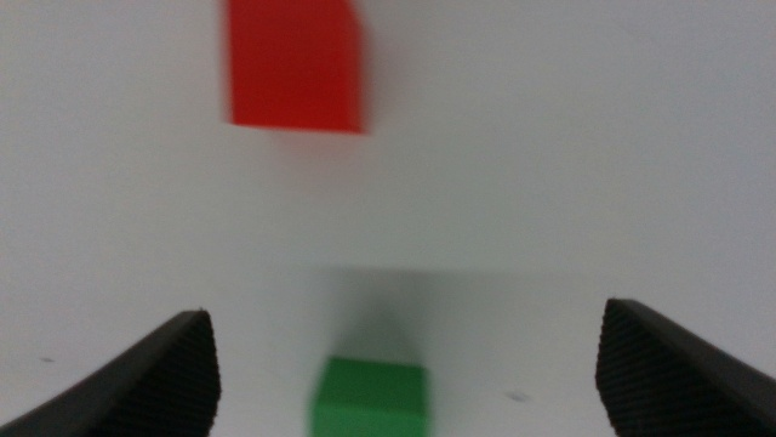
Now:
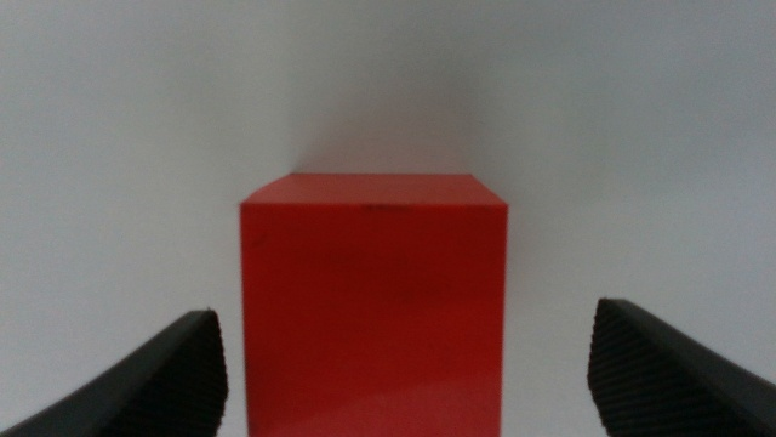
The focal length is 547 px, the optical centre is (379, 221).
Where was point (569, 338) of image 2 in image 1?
[449, 149]
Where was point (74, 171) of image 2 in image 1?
[165, 32]
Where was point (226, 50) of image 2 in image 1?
out of view
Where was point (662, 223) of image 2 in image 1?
[507, 80]
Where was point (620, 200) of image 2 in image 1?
[482, 65]
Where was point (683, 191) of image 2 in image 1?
[519, 61]
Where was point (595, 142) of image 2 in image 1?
[468, 29]
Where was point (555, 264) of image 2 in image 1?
[442, 102]
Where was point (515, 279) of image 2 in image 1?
[418, 111]
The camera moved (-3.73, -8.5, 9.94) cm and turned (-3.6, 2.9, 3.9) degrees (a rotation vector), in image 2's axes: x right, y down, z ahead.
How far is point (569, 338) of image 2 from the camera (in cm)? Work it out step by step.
Match in image 1: (449, 149)
Lens distortion: small
Corrected for the turn = (449, 149) rotated by (3.6, -2.9, -3.9) degrees = (415, 110)
Disparity in y = 110 - 338 = -228 px
Pixels from centre = 110 - 221 = -111 px
Depth = (focal length × move down - pixels from centre × move ahead) / disparity = (547 × (-8.5) - (-111) × 9.94) / (-228) = (-4649.5 - (-1103.34)) / (-228) = -3546.16 / (-228) = 15.6 cm
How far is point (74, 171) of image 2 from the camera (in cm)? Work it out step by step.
Match in image 1: (165, 32)
Lens distortion: small
Corrected for the turn = (165, 32) rotated by (3.6, -2.9, -3.9) degrees = (113, 5)
Disparity in y = 5 - 171 = -166 px
Pixels from centre = 5 - 221 = -216 px
Depth = (focal length × move down - pixels from centre × move ahead) / disparity = (547 × (-8.5) - (-216) × 9.94) / (-166) = (-4649.5 - (-2147.04)) / (-166) = -2502.46 / (-166) = 15.1 cm
